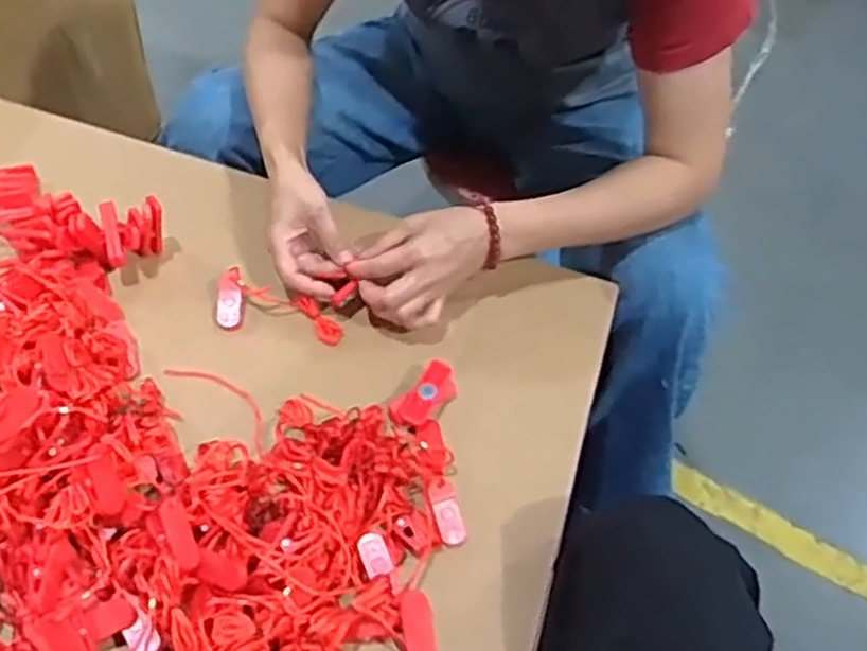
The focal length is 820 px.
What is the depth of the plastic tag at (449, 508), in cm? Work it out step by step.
Edge pixels: (437, 480), (459, 545)
Physical size ≈ 5.1 cm
Apparent size = √((459 - 437)² + (545 - 480)²) = 69 px
Depth = focal length · physical size / apparent size = 820 · 5.1 / 69 = 60.6 cm
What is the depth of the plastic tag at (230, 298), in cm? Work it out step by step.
Edge pixels: (232, 266), (228, 330)
Physical size ≈ 5.5 cm
Apparent size = √((232 - 228)² + (330 - 266)²) = 64 px
Depth = focal length · physical size / apparent size = 820 · 5.5 / 64 = 70.5 cm
